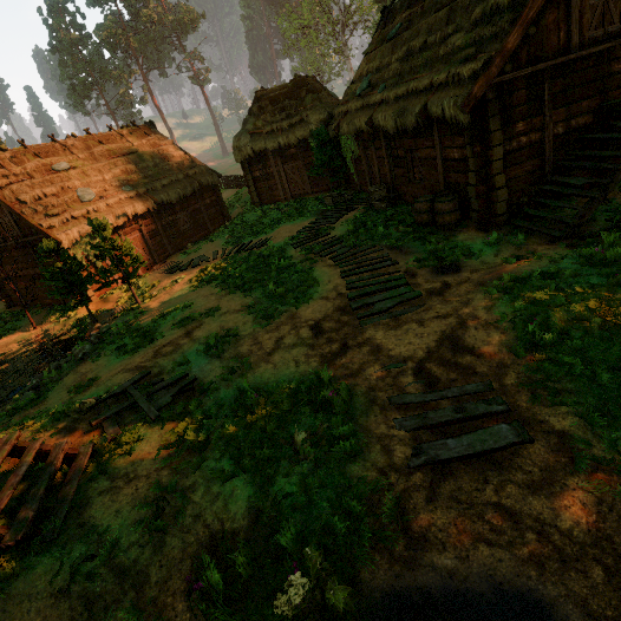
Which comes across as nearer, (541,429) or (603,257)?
(541,429)

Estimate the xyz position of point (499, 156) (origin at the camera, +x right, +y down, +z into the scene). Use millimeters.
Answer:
(4961, -4056, 9869)

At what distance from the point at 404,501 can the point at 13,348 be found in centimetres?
1853

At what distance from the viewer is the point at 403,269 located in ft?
32.4

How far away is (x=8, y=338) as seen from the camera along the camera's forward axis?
57.0 ft

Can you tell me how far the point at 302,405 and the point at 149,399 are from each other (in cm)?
334

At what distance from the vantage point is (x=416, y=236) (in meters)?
11.6

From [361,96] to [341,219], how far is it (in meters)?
6.12

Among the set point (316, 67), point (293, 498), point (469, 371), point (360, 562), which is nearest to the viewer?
point (360, 562)

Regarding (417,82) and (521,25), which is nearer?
(521,25)

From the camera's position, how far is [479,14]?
1013 cm

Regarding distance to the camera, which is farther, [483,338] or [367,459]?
[483,338]

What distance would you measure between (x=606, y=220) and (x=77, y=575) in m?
12.0

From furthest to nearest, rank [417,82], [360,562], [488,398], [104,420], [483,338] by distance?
[417,82]
[104,420]
[483,338]
[488,398]
[360,562]

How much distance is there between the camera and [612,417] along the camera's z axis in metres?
4.49

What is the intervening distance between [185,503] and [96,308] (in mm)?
15517

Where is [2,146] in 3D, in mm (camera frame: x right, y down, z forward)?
(-15459, -8230, 18166)

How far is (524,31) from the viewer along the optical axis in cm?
885

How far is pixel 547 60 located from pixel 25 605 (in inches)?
579

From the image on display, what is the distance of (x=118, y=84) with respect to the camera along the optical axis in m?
61.1

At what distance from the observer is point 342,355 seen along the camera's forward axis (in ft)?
23.0

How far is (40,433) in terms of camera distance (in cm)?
737

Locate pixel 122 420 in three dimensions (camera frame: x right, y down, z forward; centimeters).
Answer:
(-349, 203, 699)
